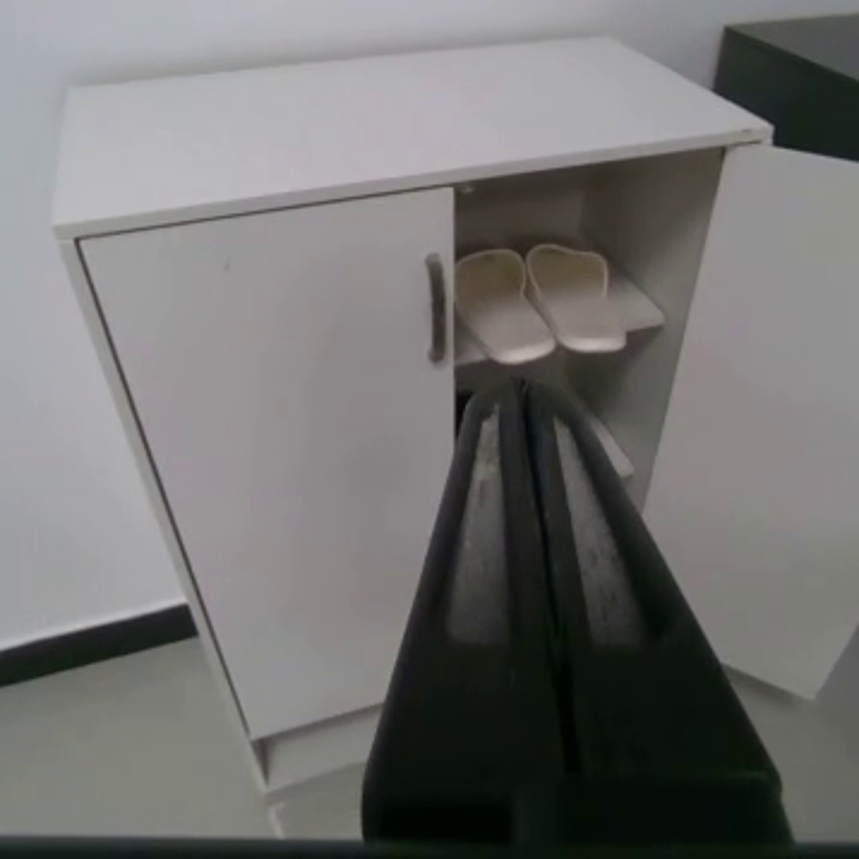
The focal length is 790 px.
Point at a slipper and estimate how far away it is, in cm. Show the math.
Pixel: (569, 272)
Edge pixels: (537, 308), (609, 289)
Size in pixels = sqrt((609 - 537)^2 + (308 - 289)^2) = 74 px
Actual size: about 7.5 cm
Distance = focal length * actual size / size in pixels = 790 * 7.5 / 74 = 80.1 cm
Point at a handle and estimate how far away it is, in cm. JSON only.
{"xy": [437, 267], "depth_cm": 55.1}
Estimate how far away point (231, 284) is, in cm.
51.0
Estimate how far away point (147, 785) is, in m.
0.978
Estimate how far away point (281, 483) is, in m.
0.635
